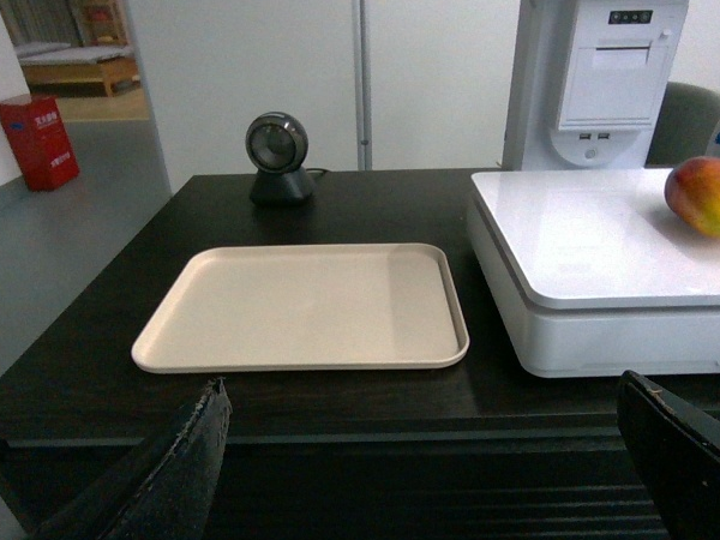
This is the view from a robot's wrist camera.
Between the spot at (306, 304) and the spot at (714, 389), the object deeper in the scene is the spot at (306, 304).
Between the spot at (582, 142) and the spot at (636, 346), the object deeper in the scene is the spot at (582, 142).
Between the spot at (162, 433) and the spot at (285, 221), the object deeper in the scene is the spot at (285, 221).
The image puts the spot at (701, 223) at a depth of 15.6 inches.
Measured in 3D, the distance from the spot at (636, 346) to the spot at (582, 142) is 14.0 inches.
